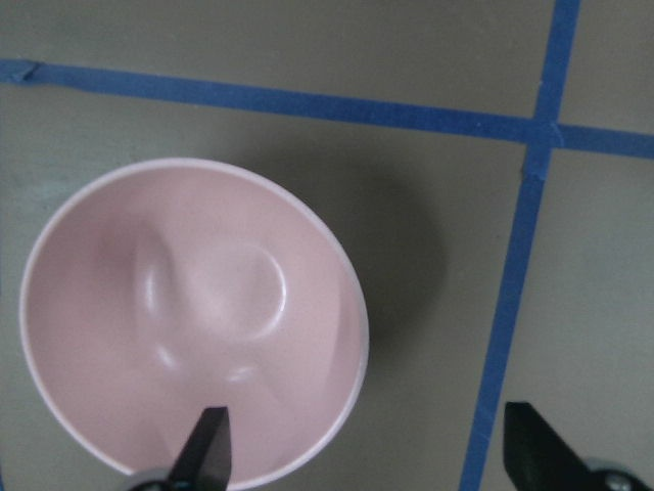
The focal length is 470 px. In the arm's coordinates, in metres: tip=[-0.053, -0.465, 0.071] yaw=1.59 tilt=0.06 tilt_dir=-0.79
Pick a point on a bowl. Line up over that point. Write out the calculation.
Bowl: at (187, 288)
Where the gripper would land: (361, 352)
Gap right in the image: about -0.078 m
Gap up in the image: about 0.033 m
Image right, in the arm's axes = (cos(yaw), sin(yaw)) = (cos(1.59), sin(1.59)) = (-0.019, 1.000)
Image up, in the arm's axes = (-sin(yaw), cos(yaw)) = (-1.000, -0.019)
Move = gap right * image right + gap up * image up = -0.078 * (-0.019, 1.000) + 0.033 * (-1.000, -0.019) = (-0.032, -0.079) m
Target = tip + move = (-0.053, -0.465) + (-0.032, -0.079) = (-0.085, -0.544) m
Distance to move = sqrt((-0.032)^2 + (-0.079)^2) = 0.085 m
Lined up already (within 0.02 m)? 0.085 >= 0.02, so no
